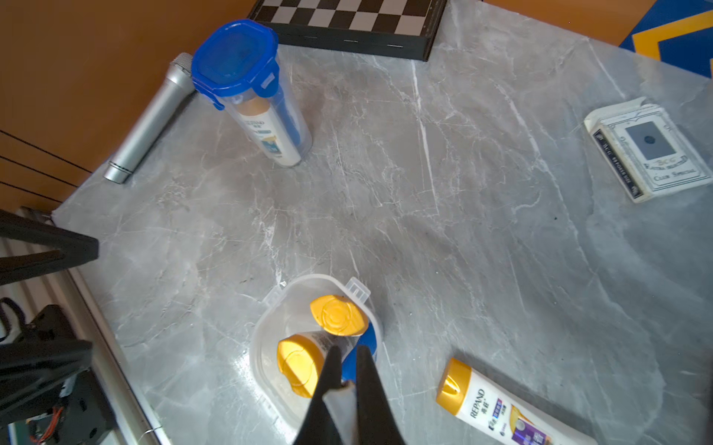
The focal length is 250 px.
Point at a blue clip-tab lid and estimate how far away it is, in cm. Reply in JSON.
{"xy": [234, 65], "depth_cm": 23.3}
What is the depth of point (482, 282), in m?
0.27
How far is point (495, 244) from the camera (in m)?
0.28
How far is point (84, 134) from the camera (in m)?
0.46
